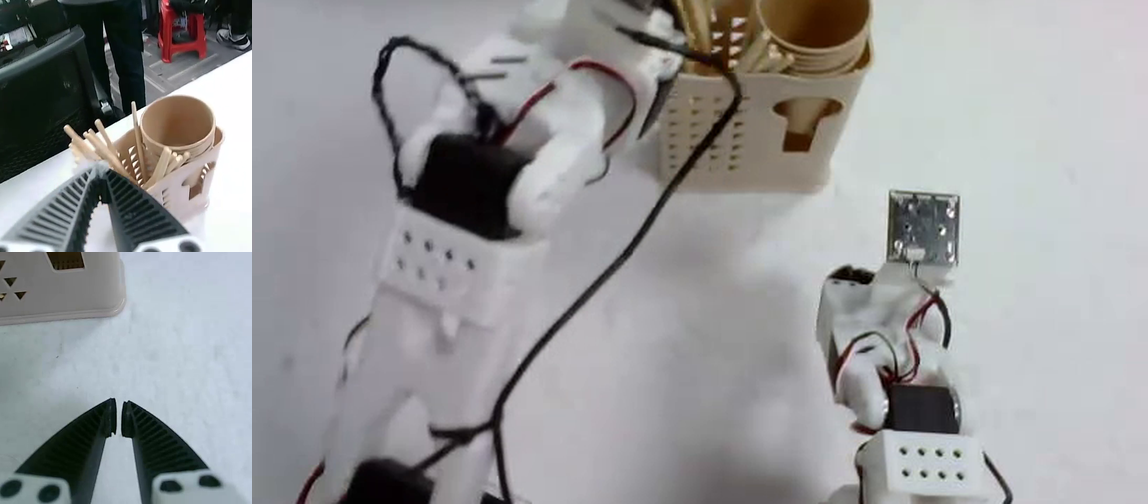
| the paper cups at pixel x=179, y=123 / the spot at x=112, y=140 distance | 0.209 m |
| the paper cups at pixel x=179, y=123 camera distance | 0.293 m |
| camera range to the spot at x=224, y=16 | 2.121 m |
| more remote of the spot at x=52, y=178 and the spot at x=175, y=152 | the spot at x=52, y=178 |
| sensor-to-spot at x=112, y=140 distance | 0.478 m |
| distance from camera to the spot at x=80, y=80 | 0.672 m |
